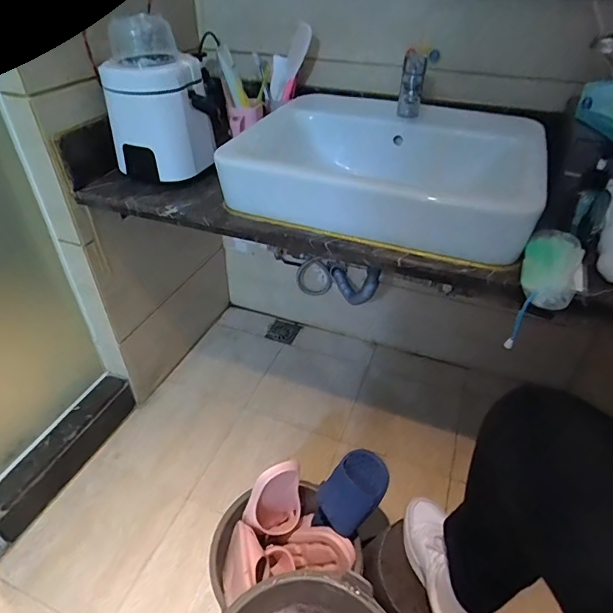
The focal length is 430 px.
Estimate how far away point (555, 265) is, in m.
0.590
